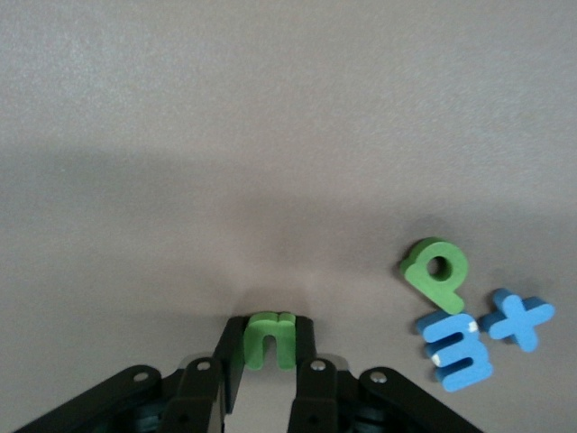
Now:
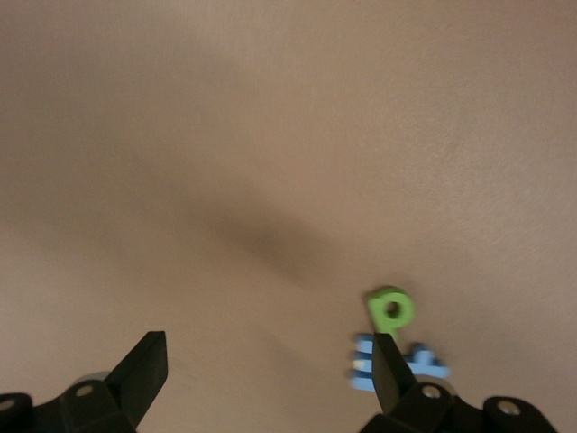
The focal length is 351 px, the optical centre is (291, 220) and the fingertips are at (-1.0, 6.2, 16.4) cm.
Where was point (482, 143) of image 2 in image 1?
out of view
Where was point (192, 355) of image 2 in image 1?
out of view
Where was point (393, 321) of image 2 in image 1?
[448, 282]
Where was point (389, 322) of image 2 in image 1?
[445, 286]
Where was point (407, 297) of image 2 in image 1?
[446, 243]
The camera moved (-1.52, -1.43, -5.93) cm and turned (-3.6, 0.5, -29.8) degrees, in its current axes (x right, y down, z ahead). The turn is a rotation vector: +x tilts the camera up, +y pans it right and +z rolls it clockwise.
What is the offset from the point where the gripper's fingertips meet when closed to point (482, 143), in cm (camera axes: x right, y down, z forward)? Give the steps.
Match in image 1: out of view, so can't triangulate
Estimated depth: about 19.4 cm
Right of the camera = (x - centre x) * depth / focal length = (482 - 291) * 19.4 / 351 = 10.6 cm
Down from the camera = (y - centre y) * depth / focal length = (143 - 220) * 19.4 / 351 = -4.3 cm
From the fingertips = (right, down, depth) - fingertips = (10.6, -4.3, 19.4) - (-1.0, 6.2, 16.4) = (11.6, -10.5, 3.0) cm
Between the fingers? no
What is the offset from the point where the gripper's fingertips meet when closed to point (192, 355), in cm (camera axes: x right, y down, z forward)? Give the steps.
Match in image 1: out of view, so can't triangulate
Estimated depth: about 23.8 cm
Right of the camera: about -6.8 cm
Down from the camera: about 9.3 cm
From the fingertips = (right, down, depth) - fingertips = (-6.8, 9.3, 23.8) - (-1.0, 6.2, 16.4) = (-5.8, 3.1, 7.4) cm
Between the fingers? no
